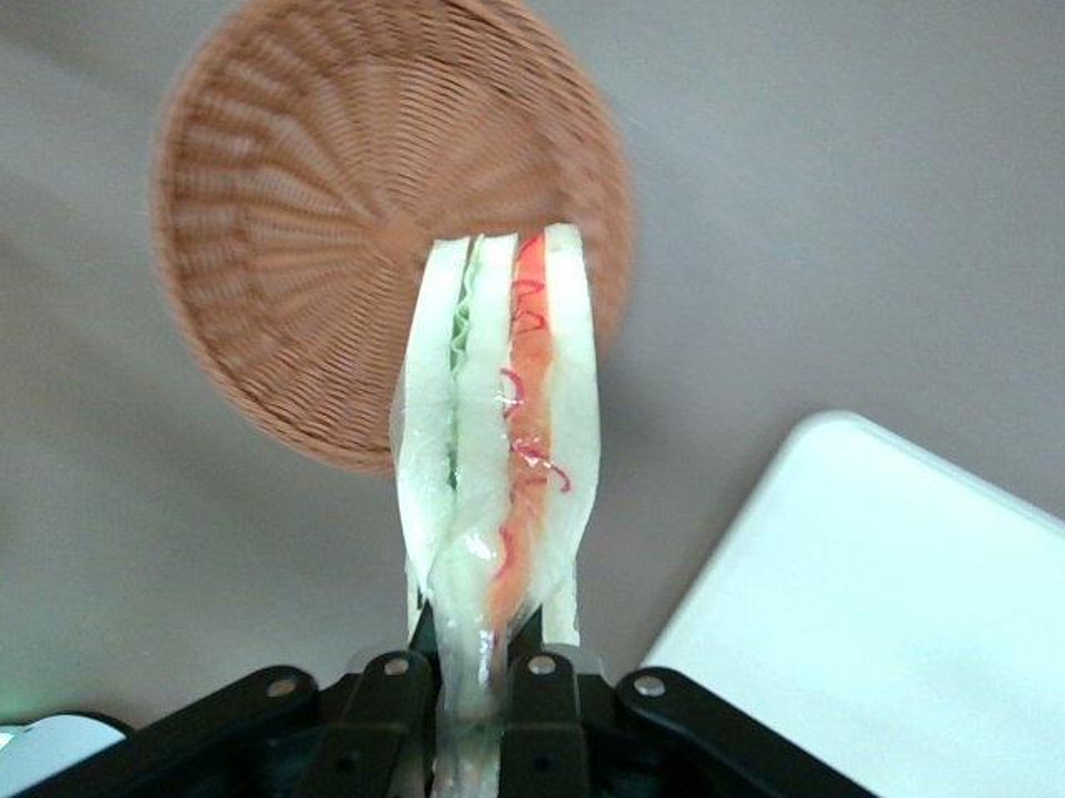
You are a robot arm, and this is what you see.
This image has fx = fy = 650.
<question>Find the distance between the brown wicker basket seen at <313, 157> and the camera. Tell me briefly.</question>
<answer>41.5 cm.</answer>
